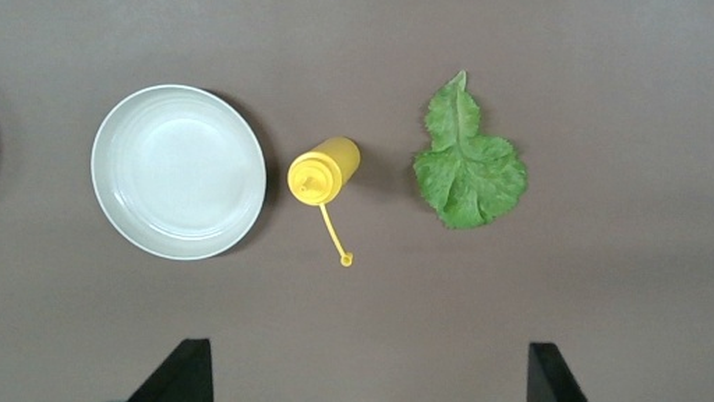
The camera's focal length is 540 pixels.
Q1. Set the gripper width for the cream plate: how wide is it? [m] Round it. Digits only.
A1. 0.20

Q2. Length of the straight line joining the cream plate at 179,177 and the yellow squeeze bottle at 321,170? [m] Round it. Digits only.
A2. 0.25

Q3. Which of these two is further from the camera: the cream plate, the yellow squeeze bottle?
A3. cream plate

